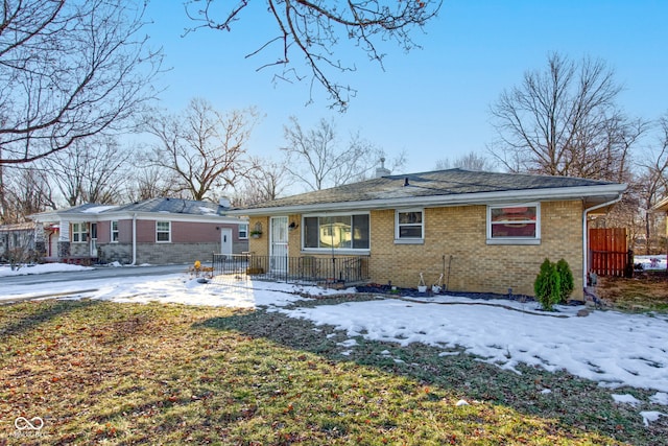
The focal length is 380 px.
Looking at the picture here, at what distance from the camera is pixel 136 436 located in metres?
3.25

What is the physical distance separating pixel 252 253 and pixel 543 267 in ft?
35.2

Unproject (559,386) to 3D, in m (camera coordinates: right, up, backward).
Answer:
(2.56, -1.86, -4.34)

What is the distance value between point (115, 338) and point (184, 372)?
2.50 m

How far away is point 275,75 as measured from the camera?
4969mm

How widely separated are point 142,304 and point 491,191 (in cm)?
927

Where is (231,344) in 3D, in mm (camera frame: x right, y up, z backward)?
(-1616, -1904, -6008)

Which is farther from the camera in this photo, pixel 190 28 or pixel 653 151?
pixel 653 151

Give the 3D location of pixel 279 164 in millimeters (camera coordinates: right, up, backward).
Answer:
(-5776, 6161, -40281)

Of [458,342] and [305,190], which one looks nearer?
[458,342]

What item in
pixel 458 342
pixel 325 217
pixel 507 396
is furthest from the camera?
pixel 325 217

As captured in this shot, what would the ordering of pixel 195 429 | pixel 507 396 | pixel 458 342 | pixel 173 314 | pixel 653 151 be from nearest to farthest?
pixel 195 429
pixel 507 396
pixel 458 342
pixel 173 314
pixel 653 151

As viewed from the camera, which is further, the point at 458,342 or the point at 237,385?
the point at 458,342

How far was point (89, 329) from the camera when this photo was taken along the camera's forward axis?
7113 mm

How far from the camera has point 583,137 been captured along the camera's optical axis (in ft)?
85.0

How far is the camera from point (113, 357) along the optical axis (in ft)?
18.0

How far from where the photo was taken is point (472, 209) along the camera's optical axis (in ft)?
34.8

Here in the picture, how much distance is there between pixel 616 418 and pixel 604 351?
2230 millimetres

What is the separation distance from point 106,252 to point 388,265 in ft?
62.5

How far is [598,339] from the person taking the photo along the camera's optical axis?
6.00m

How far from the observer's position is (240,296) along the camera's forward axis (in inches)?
419

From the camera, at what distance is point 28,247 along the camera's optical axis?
24391 millimetres

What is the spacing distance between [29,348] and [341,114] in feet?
19.9
